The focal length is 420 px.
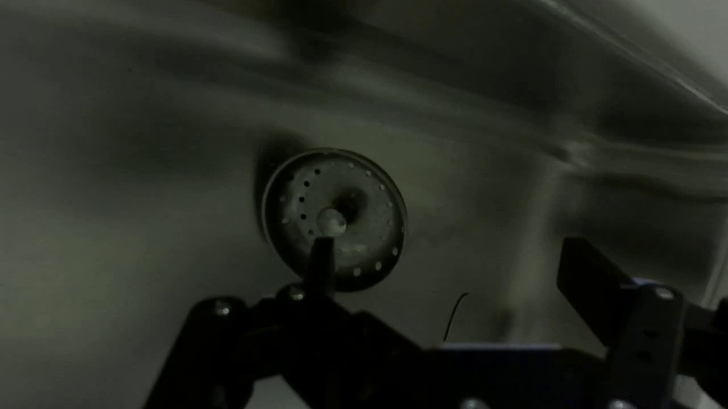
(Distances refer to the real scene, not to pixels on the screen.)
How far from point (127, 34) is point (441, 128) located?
0.599 ft

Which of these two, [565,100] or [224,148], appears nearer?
[224,148]

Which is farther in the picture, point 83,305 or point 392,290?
point 392,290

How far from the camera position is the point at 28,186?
0.181 metres

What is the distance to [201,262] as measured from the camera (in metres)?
0.227

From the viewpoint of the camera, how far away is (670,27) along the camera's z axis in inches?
5.64

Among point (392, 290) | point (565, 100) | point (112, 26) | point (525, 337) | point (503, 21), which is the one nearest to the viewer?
point (503, 21)

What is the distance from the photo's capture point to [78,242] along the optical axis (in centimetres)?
19.5

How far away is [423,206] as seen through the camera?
294mm

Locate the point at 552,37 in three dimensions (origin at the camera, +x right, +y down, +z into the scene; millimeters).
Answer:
(69, -63, 156)

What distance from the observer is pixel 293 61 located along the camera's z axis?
217 millimetres

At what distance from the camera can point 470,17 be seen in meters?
0.155

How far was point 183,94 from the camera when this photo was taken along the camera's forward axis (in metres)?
0.200

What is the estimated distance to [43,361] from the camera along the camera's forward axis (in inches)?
7.90

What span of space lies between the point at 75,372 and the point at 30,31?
0.524 ft

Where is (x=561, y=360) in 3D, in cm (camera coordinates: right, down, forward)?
(4.3, 3.4, 9.2)

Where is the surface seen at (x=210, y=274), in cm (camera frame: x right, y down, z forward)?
(-8.7, 3.8, 23.1)

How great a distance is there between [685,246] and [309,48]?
0.913 ft

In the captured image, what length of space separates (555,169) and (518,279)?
0.326ft

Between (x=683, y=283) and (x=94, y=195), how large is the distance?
358 mm

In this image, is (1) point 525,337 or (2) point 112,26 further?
(1) point 525,337

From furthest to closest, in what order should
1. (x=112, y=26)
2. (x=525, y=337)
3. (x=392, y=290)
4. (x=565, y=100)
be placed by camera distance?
1. (x=525, y=337)
2. (x=392, y=290)
3. (x=565, y=100)
4. (x=112, y=26)

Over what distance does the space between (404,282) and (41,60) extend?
0.239m
